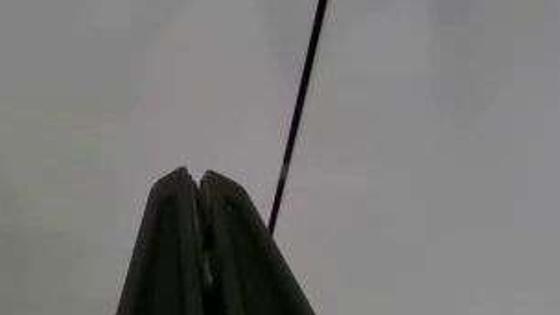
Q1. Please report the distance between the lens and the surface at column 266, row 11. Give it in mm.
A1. 295 mm

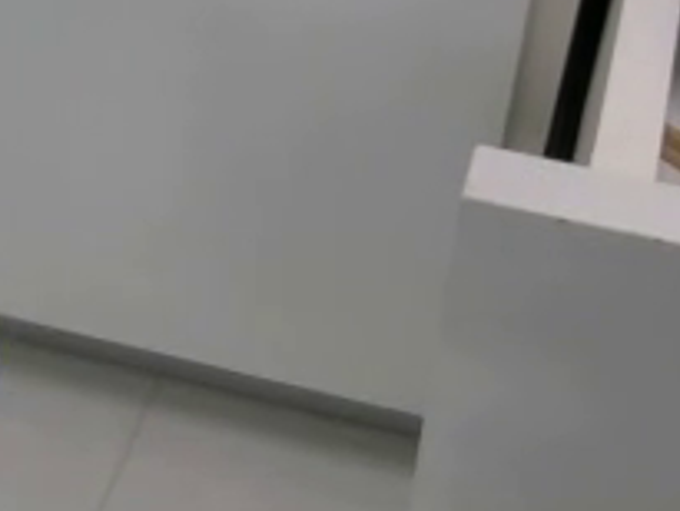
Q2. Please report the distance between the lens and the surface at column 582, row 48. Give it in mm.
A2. 480 mm

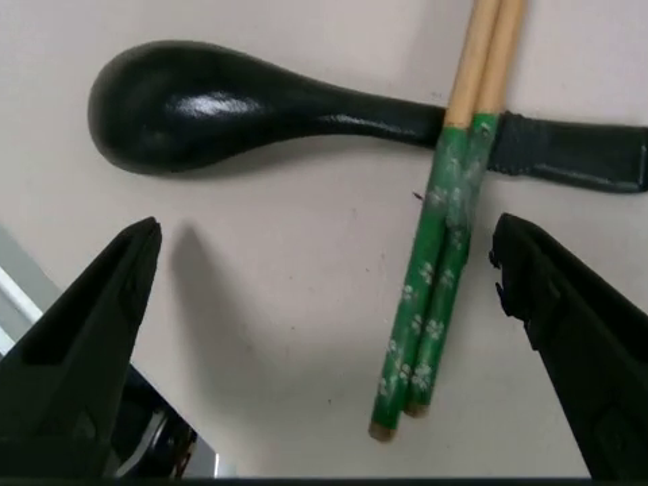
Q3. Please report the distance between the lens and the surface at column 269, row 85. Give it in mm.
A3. 115 mm

